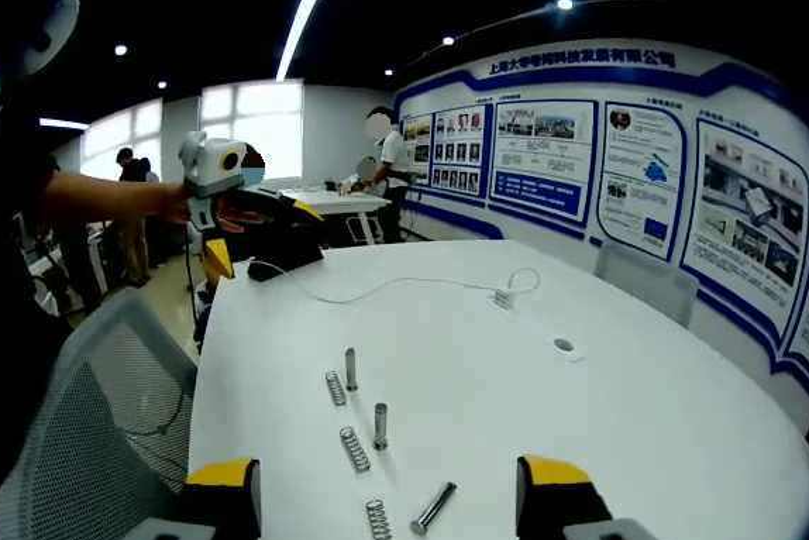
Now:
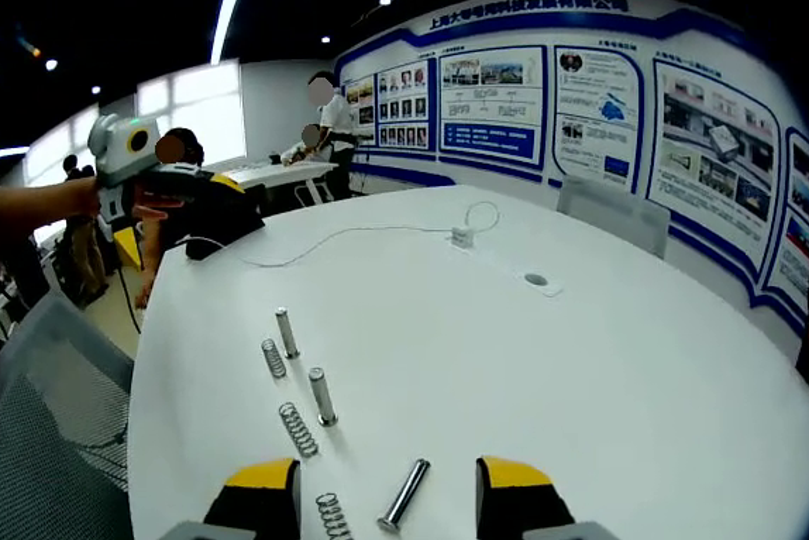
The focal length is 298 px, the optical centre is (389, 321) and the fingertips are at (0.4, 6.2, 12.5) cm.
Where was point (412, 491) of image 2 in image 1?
[440, 505]
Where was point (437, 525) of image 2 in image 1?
[458, 532]
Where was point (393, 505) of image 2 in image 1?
[424, 513]
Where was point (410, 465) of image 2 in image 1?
[440, 486]
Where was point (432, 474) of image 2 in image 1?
[456, 494]
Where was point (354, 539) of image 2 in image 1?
[392, 536]
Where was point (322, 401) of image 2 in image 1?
[379, 429]
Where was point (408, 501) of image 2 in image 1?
[436, 511]
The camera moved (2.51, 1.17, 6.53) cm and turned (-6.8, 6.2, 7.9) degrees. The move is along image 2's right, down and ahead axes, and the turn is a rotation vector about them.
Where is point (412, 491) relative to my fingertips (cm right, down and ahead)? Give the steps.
Match in image 1: (440, 505)
Lens distortion: too large to triangulate
Estimated depth ≈ 18.1 cm
Right of the camera ≈ 1.6 cm
Down from the camera ≈ 11.7 cm
From the fingertips = (right, down, depth) − fingertips = (1.6, 11.7, 18.1) − (0.4, 6.2, 12.5) = (1.2, 5.5, 5.6) cm
Is that point where the fingertips would close? no
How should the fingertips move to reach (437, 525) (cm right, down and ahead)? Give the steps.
Match in image 1: (458, 532)
Lens distortion: too large to triangulate
Estimated depth ≈ 16.4 cm
Right of the camera ≈ 3.2 cm
Down from the camera ≈ 13.6 cm
From the fingertips = (right, down, depth) − fingertips = (3.2, 13.6, 16.4) − (0.4, 6.2, 12.5) = (2.8, 7.4, 3.9) cm
Is that point where the fingertips would close? no
